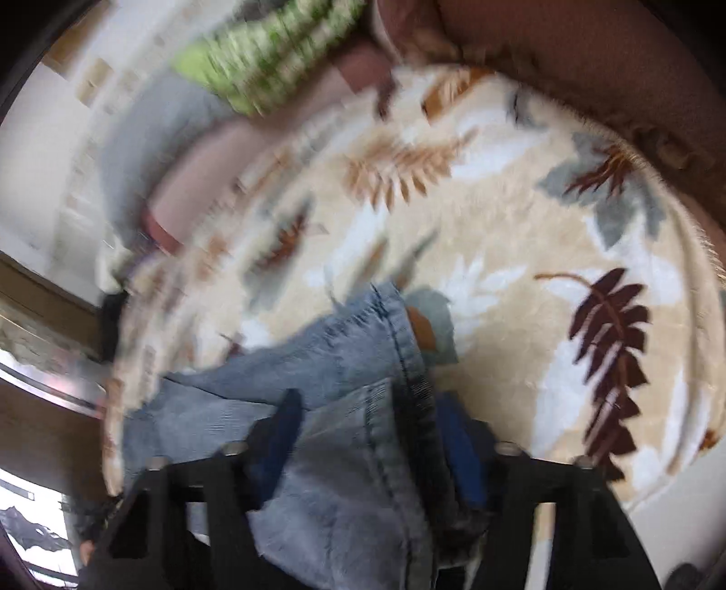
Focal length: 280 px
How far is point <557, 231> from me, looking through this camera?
Roughly 15.8 centimeters.

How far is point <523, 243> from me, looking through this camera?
Roughly 17.1 centimeters.

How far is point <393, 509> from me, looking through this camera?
Roughly 11.5 centimeters.

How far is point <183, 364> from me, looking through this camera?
Roughly 38.0 centimeters.

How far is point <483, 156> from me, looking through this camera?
Roughly 22.0 centimeters.

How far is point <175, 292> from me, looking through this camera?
Roughly 52.5 centimeters.

